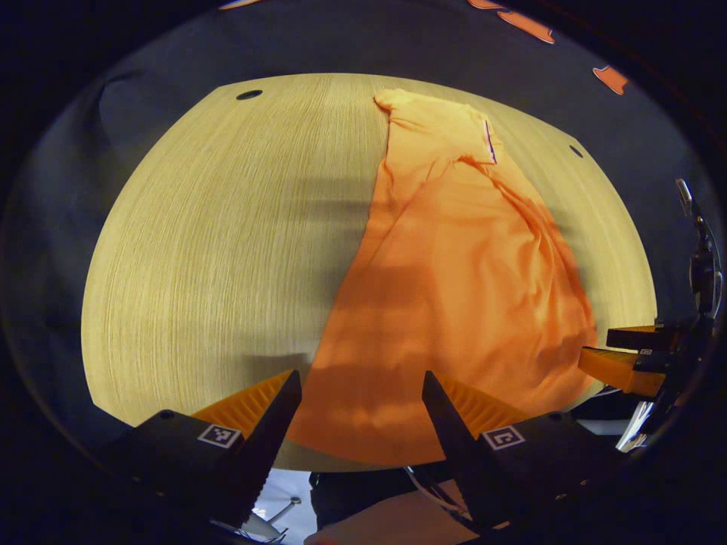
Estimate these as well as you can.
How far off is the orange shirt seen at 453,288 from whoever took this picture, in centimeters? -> Roughly 21.5 cm
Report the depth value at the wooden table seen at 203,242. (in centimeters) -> Roughly 21.6 cm
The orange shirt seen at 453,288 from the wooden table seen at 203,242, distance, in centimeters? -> Roughly 26.0 cm
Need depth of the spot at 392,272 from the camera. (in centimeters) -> Roughly 21.7 cm
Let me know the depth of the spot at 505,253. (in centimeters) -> Roughly 23.5 cm
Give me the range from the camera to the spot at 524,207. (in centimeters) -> Roughly 26.2 cm
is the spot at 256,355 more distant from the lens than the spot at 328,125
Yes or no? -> No
